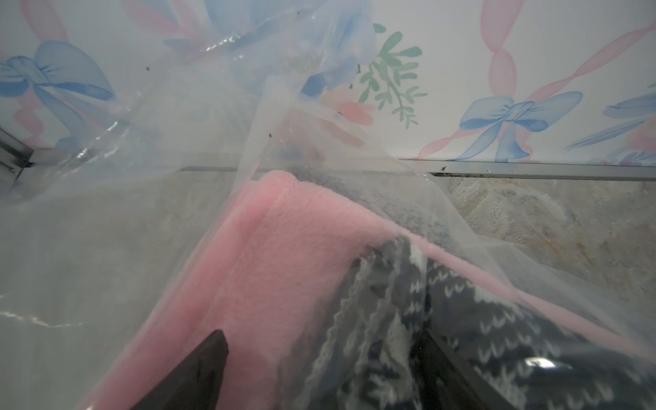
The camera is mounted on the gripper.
Depth comparison of pixel <124, 204> and pixel <181, 380>: the farther is pixel <124, 204>.
Relative to the camera, pixel <96, 283> sits at a depth of 9.7 inches.
The distance between the lens and pixel <133, 268> is 10.0 inches.
For pixel <127, 30> versus pixel <189, 347>, the deeper object is pixel <127, 30>.
The camera depth at pixel <483, 32> is 8.7 inches.
In the real scene, pixel <133, 268> and pixel <483, 32> are separated by 16.9 inches, point to point.
Measured point to point, pixel <127, 30> and pixel <181, 380> are 11.1 inches apart.
The real-world distance between pixel <96, 283> and pixel <124, 204> is approximately 3.5 inches.
